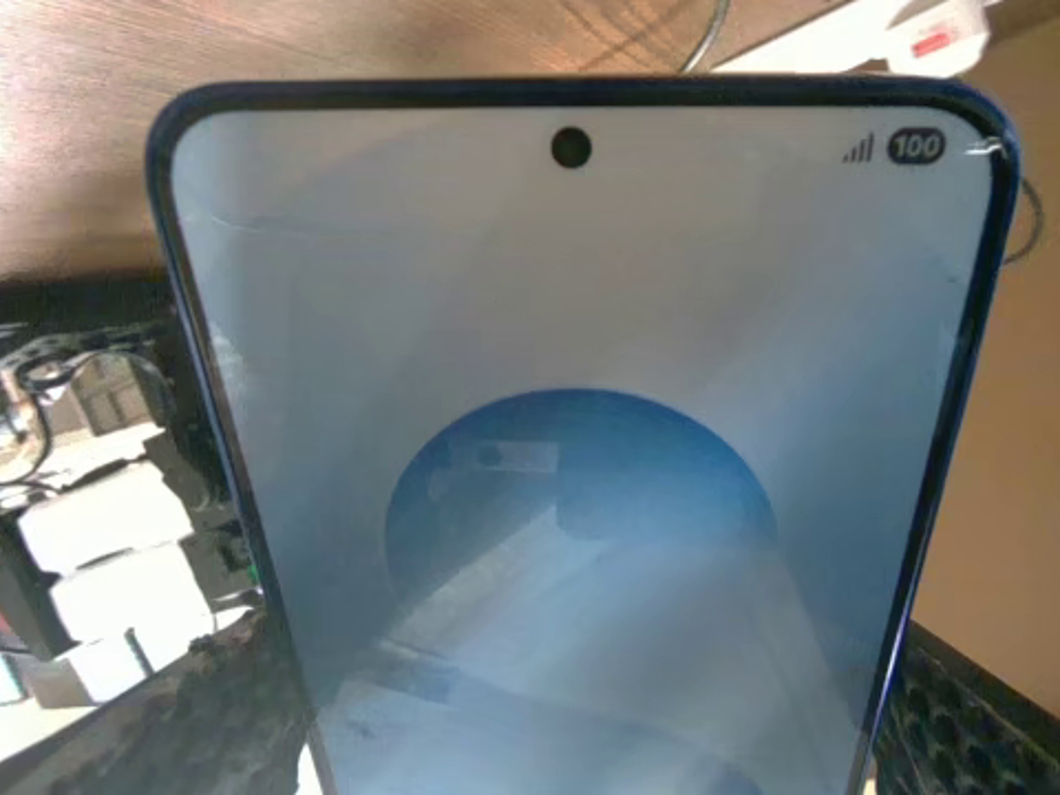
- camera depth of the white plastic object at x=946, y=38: 394 millimeters
